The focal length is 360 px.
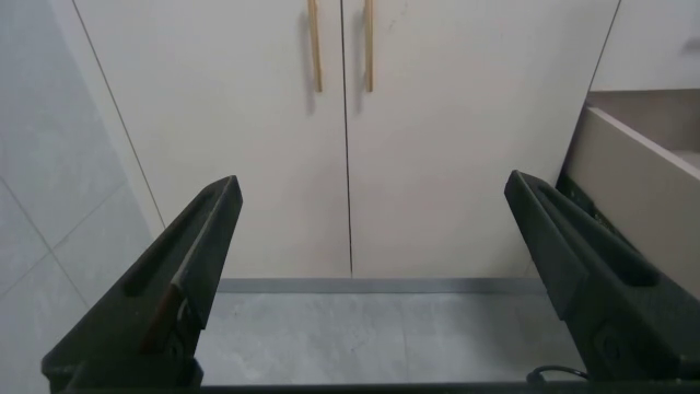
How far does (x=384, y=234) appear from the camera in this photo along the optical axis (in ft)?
2.482

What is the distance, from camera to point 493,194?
69.5cm

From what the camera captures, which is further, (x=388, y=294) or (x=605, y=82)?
(x=388, y=294)

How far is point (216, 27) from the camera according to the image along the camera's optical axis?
516 millimetres

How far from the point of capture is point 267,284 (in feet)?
2.966

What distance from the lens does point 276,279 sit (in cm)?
88.8

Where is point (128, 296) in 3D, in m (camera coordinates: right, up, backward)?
(-0.047, -0.021, -0.076)

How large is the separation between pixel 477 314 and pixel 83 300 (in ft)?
2.656

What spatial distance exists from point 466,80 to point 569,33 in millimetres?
158

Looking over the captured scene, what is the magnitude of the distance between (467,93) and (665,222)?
32.3 cm

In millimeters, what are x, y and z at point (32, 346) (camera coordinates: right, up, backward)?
(-412, -192, -463)

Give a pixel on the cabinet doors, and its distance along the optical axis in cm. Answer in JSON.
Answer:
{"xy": [439, 130], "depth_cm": 61.4}

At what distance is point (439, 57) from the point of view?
1.776 ft

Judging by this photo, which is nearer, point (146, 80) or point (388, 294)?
point (146, 80)

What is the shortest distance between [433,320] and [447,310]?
47 mm

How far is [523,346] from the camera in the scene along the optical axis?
815 mm

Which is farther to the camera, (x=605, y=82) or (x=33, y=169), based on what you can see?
(x=605, y=82)

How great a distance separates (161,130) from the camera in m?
0.608
